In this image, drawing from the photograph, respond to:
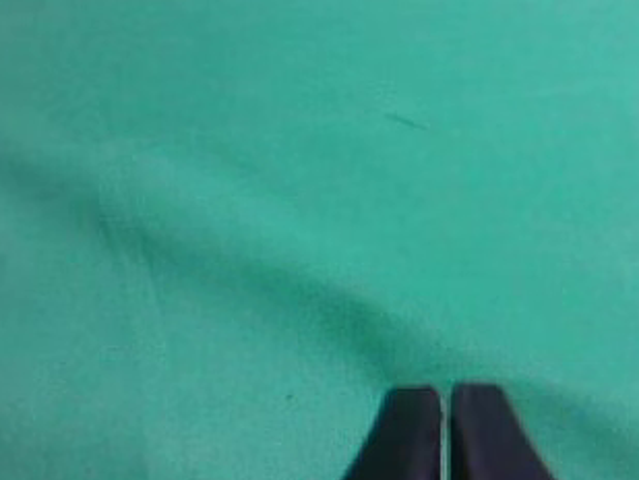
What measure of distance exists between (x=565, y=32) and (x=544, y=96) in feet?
0.12

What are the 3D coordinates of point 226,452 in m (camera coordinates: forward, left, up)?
(0.280, 0.024, -0.056)

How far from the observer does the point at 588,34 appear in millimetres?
370

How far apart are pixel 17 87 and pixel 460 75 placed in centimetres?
16.9

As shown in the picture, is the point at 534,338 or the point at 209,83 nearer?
the point at 534,338

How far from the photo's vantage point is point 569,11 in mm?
381

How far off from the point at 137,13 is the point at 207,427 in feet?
0.68

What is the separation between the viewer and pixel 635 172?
31.9 centimetres

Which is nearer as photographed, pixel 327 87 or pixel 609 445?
pixel 609 445

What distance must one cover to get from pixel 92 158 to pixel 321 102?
83mm

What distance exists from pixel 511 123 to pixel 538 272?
6.7cm

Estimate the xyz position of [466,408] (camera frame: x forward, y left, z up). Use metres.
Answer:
(0.110, -0.016, -0.018)

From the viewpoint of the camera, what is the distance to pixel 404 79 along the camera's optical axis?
1.214 ft

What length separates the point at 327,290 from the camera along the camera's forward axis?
12.09 inches

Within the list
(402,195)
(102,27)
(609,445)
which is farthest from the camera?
(102,27)

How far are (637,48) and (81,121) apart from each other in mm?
205

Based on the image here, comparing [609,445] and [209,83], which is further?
[209,83]

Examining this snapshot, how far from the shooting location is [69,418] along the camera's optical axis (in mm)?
297

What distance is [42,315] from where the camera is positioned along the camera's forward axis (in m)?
0.32

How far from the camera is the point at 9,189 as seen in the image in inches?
14.28

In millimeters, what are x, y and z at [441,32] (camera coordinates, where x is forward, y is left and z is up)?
(386, -47, 80)

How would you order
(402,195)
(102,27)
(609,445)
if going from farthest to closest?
(102,27) > (402,195) > (609,445)

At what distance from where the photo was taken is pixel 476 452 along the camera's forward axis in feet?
0.32
